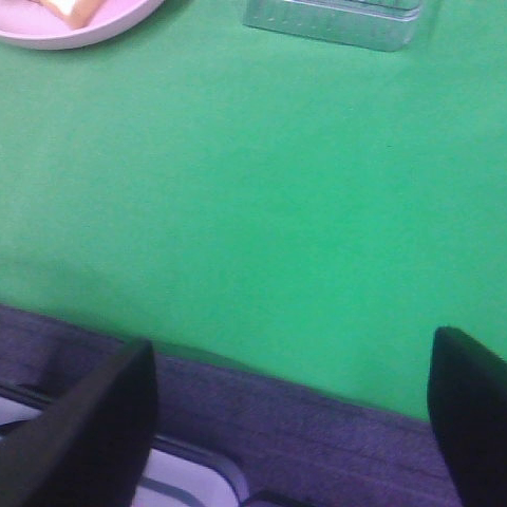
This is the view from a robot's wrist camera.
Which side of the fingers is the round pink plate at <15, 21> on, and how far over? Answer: Something like 18.9 centimeters to the left.
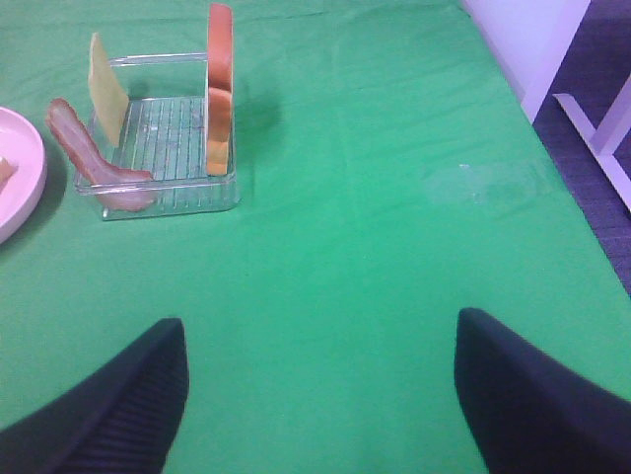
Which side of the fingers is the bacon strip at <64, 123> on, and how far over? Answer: Something like 19.6 centimeters to the left.
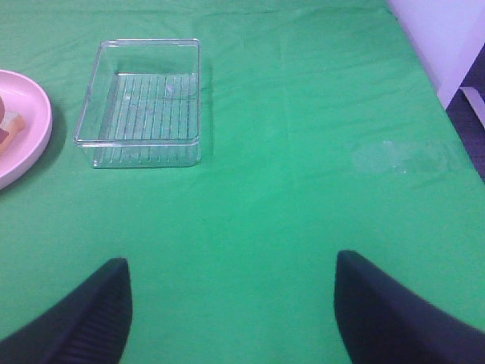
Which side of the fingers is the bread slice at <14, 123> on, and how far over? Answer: Something like 24.0 centimeters to the left.
